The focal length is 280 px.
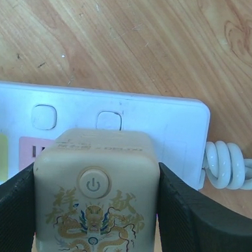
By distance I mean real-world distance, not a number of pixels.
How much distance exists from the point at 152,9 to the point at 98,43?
42mm

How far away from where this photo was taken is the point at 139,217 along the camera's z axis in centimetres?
12.2

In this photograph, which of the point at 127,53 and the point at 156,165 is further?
the point at 127,53

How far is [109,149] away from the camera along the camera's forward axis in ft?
0.414

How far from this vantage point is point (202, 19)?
18.9cm

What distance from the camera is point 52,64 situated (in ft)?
0.660

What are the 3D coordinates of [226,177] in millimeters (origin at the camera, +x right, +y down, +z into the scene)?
(63, 32, 179)

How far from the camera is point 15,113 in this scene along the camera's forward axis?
0.177 meters

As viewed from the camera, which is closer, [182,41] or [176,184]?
[176,184]

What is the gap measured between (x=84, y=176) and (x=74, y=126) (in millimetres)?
64

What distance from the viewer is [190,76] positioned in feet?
0.645

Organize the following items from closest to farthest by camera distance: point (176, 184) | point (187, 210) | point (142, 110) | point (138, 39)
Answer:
point (187, 210) → point (176, 184) → point (142, 110) → point (138, 39)

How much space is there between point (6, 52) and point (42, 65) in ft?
0.094

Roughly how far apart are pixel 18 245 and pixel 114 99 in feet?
0.333

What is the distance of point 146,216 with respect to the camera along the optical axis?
0.401ft

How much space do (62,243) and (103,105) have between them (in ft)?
0.276

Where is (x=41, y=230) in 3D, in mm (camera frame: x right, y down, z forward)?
(-39, 47, 124)

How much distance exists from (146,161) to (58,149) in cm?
3.9

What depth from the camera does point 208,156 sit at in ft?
0.591

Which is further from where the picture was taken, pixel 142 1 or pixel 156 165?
pixel 142 1

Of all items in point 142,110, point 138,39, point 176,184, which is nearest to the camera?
point 176,184

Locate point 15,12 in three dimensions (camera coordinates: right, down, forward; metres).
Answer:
(-0.078, -0.081, 0.196)

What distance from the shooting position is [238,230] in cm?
6.3
